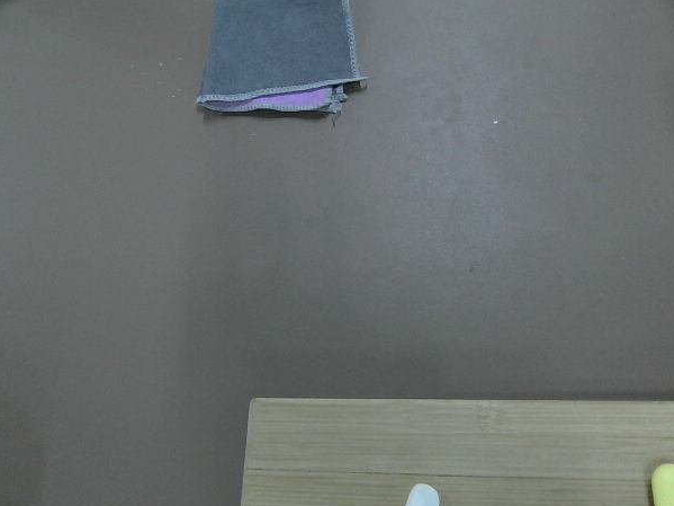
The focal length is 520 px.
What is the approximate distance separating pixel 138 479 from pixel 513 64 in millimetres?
409

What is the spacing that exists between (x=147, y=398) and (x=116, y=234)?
0.129 metres

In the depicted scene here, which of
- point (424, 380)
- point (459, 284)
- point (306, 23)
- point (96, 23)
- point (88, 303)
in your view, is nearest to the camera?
point (424, 380)

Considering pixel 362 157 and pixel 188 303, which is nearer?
pixel 188 303

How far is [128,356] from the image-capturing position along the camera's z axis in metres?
0.361

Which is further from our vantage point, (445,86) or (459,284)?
(445,86)

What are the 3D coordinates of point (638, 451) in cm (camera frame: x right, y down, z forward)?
(16.8, 11.0, 28.9)

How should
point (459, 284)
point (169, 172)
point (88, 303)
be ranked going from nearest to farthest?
point (459, 284), point (88, 303), point (169, 172)

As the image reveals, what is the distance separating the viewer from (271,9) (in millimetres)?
456

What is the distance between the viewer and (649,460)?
0.287 m

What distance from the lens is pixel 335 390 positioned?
0.337 m

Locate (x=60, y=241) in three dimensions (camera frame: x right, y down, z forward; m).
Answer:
(-0.214, -0.009, 0.402)

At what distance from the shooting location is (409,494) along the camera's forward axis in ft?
0.965

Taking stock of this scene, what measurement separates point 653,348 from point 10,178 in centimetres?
49.5

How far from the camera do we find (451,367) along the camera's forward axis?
0.335m

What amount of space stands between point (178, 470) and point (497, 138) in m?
0.323

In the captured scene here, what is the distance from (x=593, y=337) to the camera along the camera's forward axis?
33.3 centimetres

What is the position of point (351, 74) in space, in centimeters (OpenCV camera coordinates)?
(1.2, -14.6, 42.6)

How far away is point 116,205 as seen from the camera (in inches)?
16.11

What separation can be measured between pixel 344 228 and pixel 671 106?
26.4cm

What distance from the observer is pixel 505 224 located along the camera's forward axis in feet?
1.210

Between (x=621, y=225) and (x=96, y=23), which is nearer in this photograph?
(x=621, y=225)

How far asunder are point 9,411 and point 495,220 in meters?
0.361
